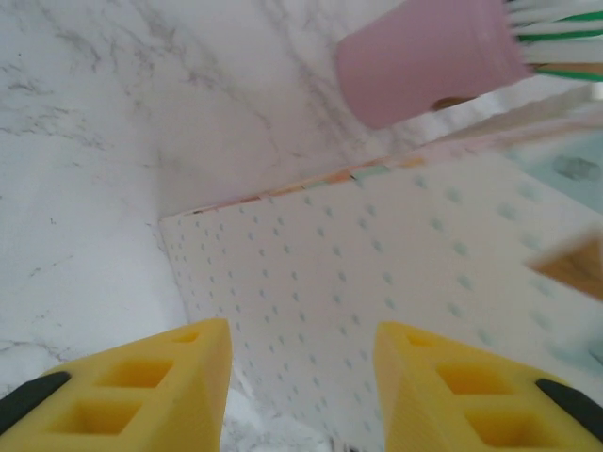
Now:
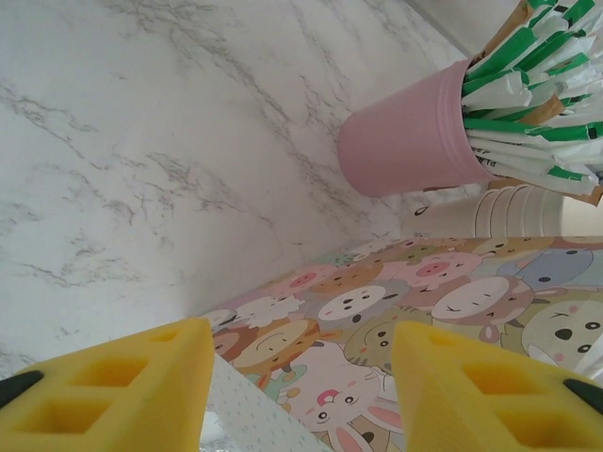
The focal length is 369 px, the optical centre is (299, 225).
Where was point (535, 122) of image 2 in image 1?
out of view
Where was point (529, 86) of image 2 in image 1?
out of view
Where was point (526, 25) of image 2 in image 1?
out of view
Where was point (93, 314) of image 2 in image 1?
[29, 180]
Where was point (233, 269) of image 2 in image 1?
[223, 166]
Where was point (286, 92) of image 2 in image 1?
out of view
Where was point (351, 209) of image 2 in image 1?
[348, 133]
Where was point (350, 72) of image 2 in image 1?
out of view
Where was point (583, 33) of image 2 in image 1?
out of view
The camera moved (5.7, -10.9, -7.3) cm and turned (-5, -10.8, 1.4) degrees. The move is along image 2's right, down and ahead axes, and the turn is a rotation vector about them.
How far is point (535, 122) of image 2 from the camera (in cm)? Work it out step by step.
Same point in image 1: out of view, so can't triangulate
Depth ≈ 23.6 cm
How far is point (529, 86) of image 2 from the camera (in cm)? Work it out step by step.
Same point in image 1: out of view, so can't triangulate
Depth ≈ 23.8 cm
